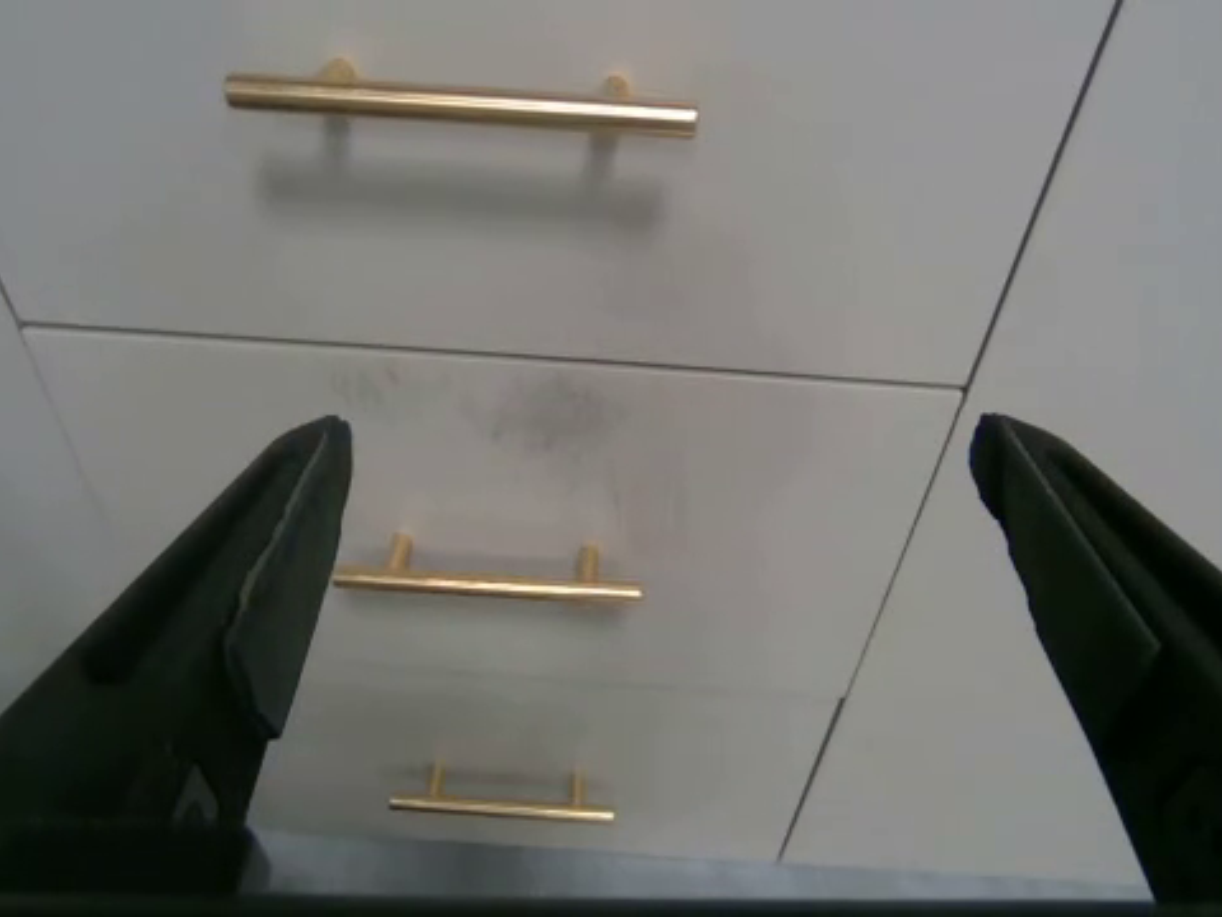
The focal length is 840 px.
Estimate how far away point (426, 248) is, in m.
0.318
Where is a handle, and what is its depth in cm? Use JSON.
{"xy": [334, 92], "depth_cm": 25.1}
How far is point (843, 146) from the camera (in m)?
0.293
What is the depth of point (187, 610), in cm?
8.4
